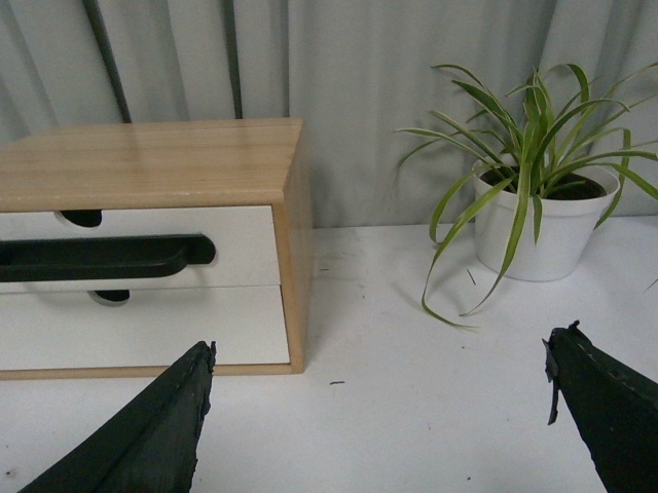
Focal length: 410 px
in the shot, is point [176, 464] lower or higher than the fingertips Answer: Lower.
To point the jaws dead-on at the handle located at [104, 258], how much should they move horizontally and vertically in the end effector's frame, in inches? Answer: Left 7.3in and down 3.7in.
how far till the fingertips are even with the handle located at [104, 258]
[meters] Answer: About 0.196m.
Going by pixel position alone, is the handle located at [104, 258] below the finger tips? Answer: No.
